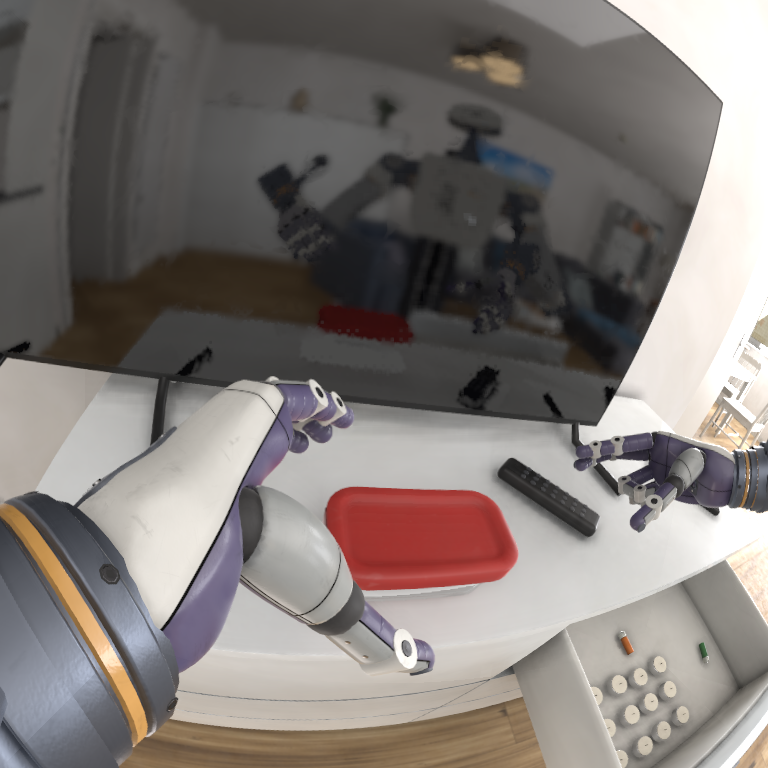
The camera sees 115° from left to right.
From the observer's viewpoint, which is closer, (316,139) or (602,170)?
(316,139)

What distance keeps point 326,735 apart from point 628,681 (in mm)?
710

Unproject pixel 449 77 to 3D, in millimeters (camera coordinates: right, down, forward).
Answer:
(67, -312, 297)

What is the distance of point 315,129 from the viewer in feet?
1.027

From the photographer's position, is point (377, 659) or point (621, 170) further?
point (621, 170)

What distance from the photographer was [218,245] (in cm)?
36.0

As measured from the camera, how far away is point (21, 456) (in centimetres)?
69.7

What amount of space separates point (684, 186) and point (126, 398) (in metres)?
0.847

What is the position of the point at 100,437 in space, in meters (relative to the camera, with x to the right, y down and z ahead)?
(-0.339, 0.064, 0.365)

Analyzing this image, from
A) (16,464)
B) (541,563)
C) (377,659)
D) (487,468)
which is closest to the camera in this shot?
(377,659)

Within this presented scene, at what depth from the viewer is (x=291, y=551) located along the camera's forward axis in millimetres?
90

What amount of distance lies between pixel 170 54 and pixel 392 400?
495 mm

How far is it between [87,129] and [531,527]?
2.264ft

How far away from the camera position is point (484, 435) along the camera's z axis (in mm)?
571

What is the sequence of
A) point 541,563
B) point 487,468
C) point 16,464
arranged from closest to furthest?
point 541,563, point 487,468, point 16,464

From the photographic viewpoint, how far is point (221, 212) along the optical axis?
342 mm

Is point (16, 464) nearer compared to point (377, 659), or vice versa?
point (377, 659)

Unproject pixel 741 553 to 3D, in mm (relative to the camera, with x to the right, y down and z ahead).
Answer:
(2237, 1060, 1461)

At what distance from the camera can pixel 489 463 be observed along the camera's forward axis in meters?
0.514

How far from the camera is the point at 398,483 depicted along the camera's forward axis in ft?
1.451

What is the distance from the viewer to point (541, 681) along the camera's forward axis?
38.6cm

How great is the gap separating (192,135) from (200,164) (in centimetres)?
3.3

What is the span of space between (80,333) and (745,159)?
1439mm
